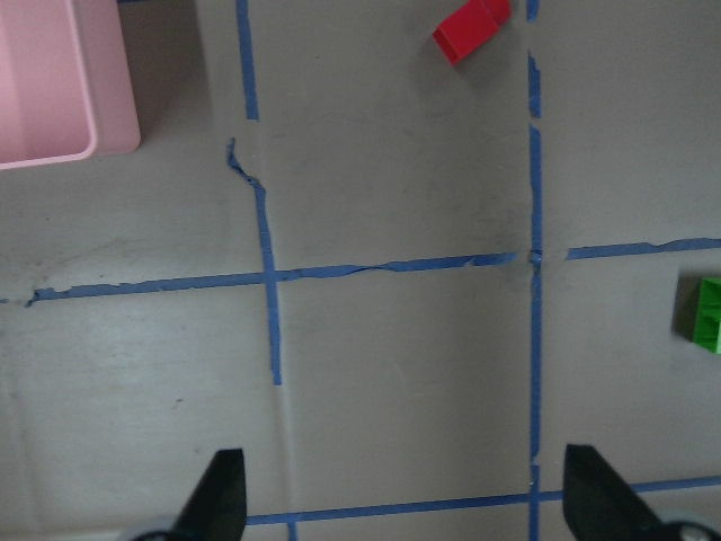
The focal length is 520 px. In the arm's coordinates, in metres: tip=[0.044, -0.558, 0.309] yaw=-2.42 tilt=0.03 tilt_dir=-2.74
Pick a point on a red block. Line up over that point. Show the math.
Red block: at (479, 19)
Going straight down, the gripper lands at: (367, 293)
Error right in the picture: about 0.088 m
Error up in the picture: about 0.217 m
Picture right, in the arm's axes = (cos(yaw), sin(yaw)) = (cos(-2.42), sin(-2.42)) = (-0.751, -0.661)
Picture up, in the arm's axes = (-sin(yaw), cos(yaw)) = (0.661, -0.751)
Move = error right * picture right + error up * picture up = 0.088 * (-0.751, -0.661) + 0.217 * (0.661, -0.751) = (0.077, -0.221) m
Goal = tip + move = (0.044, -0.558) + (0.077, -0.221) = (0.121, -0.779) m
Length of the move = sqrt(0.077^2 + (-0.221)^2) = 0.234 m
Lined up before the move (within 0.02 m)? 0.234 >= 0.02, so no
